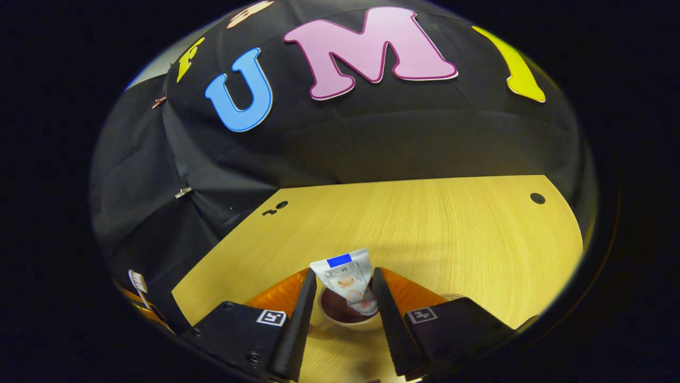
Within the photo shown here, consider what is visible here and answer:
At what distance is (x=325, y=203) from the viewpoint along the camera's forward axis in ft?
1.860

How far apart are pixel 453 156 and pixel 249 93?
2.195 feet

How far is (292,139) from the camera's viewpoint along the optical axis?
51.7cm

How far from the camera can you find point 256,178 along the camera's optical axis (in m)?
0.732

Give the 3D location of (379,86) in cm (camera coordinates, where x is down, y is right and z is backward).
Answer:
(-29.7, 9.4, -32.2)

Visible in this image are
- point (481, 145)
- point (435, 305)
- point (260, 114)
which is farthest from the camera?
point (260, 114)

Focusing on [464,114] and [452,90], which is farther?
[464,114]

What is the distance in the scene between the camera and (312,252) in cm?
37.2

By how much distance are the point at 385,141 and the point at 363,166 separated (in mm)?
127

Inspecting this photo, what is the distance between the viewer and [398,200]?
1.479 ft

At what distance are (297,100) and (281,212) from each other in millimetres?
443

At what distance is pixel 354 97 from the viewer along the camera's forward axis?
1.185 feet

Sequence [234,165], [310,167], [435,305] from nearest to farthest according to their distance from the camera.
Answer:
1. [435,305]
2. [310,167]
3. [234,165]

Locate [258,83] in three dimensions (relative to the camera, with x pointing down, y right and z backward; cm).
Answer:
(-39.9, -25.5, -37.2)

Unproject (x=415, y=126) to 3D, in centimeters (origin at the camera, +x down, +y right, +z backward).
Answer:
(-20.3, 19.2, -37.4)

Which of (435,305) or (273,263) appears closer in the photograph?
(435,305)

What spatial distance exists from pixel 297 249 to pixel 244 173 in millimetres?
559

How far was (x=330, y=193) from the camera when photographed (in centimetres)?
62.4

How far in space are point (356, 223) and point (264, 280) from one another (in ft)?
0.931

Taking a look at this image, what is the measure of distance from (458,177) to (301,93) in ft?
1.776

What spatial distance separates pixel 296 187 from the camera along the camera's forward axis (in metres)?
0.737

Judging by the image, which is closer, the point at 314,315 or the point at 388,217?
the point at 314,315

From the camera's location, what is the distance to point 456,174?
0.430 metres
